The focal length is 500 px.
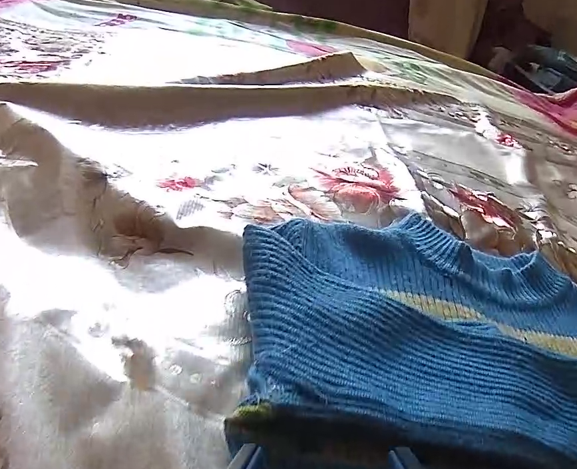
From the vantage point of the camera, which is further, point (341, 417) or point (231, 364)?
point (231, 364)

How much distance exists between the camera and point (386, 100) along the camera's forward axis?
67.3 cm

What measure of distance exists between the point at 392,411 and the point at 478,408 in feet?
0.152

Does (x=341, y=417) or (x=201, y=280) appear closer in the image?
(x=341, y=417)

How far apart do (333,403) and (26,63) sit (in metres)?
0.589

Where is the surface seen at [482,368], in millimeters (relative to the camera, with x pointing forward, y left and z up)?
(234, -100, -66)

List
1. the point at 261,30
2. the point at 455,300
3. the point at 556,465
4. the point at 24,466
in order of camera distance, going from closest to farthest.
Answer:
1. the point at 24,466
2. the point at 556,465
3. the point at 455,300
4. the point at 261,30

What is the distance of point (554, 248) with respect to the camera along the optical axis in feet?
1.351

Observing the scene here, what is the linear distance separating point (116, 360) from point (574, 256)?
0.402 metres

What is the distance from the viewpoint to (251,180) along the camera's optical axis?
1.254 feet

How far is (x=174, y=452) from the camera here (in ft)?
0.612

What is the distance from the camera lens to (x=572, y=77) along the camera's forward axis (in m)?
1.320

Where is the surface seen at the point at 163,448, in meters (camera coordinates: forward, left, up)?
(0.187, 0.053, -0.086)

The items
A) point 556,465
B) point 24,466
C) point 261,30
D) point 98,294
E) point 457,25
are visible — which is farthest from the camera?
point 457,25

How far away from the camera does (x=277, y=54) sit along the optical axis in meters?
0.776

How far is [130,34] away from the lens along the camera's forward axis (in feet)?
2.423

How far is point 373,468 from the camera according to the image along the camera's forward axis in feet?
0.617

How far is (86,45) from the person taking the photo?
2.171ft

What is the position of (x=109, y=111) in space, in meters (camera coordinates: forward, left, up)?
(0.427, 0.163, 0.118)

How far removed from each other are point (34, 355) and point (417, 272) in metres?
0.232

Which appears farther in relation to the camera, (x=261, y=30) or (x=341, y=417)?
(x=261, y=30)

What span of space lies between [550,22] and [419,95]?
1.519 metres

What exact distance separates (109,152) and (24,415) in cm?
22.5
